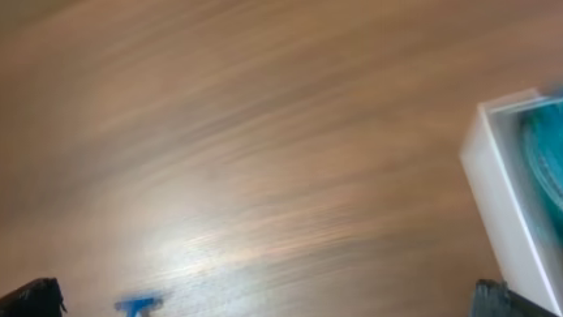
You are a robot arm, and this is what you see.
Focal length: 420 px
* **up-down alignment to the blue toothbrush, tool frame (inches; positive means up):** -9
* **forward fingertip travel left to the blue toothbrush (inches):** 9
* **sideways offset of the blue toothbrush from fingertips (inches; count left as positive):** 5
